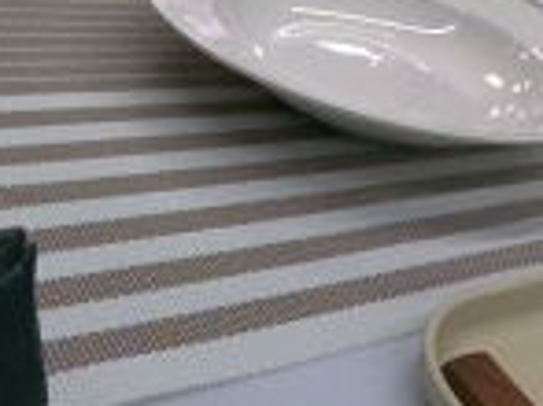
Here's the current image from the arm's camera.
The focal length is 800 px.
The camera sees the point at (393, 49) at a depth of 0.398 metres.
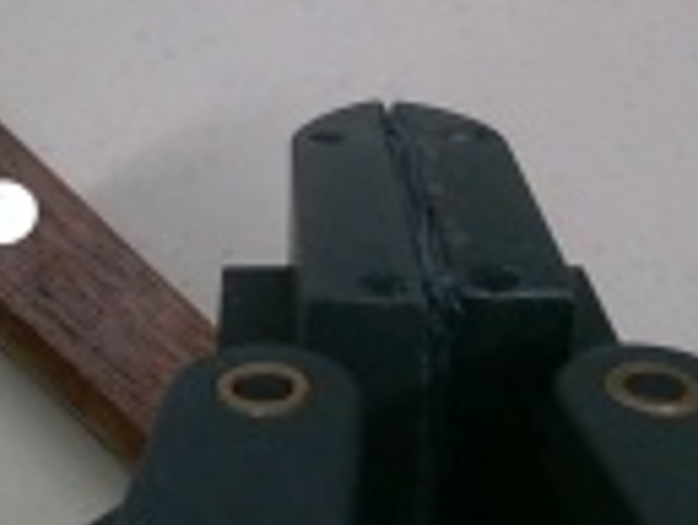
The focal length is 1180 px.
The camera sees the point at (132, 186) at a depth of 0.117 metres.
